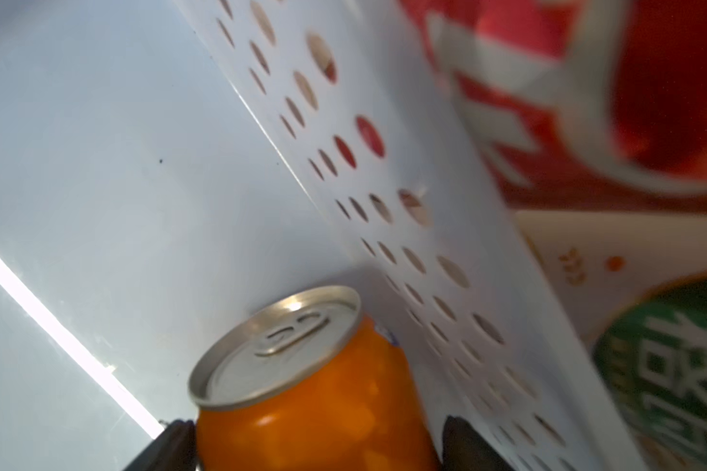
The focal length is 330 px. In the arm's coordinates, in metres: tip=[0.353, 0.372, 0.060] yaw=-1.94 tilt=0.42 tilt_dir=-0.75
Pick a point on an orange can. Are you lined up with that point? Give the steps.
Orange can: pixel (309, 394)
Spot straight below the gripper: (321, 435)
Offset right in the picture ≈ -0.006 m
Offset up in the picture ≈ 0.023 m
Picture right, in the arm's axes = (cos(yaw), sin(yaw)) = (cos(-1.94), sin(-1.94)) = (-0.361, -0.933)
Picture up, in the arm's axes = (-sin(yaw), cos(yaw)) = (0.933, -0.361)
Move = offset right · picture right + offset up · picture up = -0.006 · (-0.361, -0.933) + 0.023 · (0.933, -0.361) = (0.024, -0.003) m
Goal = tip + move = (0.353, 0.372) + (0.024, -0.003) = (0.377, 0.369) m
Distance to move = √(0.024² + (-0.003)²) = 0.024 m
Lined up (within 0.02 m)? 0.024 ≥ 0.02, so no
